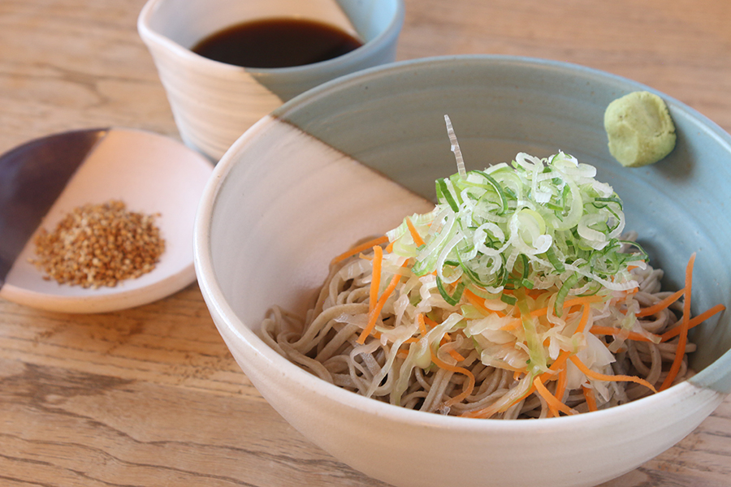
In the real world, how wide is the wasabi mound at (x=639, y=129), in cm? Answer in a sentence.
The physical width of the wasabi mound at (x=639, y=129) comes out to 2.2cm.
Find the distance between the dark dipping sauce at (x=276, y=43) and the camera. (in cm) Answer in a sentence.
The camera sees the dark dipping sauce at (x=276, y=43) at a depth of 37.3cm.
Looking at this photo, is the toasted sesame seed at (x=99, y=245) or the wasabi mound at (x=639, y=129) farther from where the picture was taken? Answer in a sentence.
Measured from the camera, the farther of the toasted sesame seed at (x=99, y=245) and the wasabi mound at (x=639, y=129) is the toasted sesame seed.
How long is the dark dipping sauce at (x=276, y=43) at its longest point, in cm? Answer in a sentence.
At its longest, the dark dipping sauce at (x=276, y=43) measures roughly 6.8cm.
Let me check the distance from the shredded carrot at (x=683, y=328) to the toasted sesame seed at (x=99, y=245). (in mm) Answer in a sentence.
The straight-line distance between the shredded carrot at (x=683, y=328) and the toasted sesame seed at (x=99, y=245) is 201mm.
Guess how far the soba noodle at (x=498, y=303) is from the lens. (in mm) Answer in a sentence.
The soba noodle at (x=498, y=303) is at a depth of 249mm.
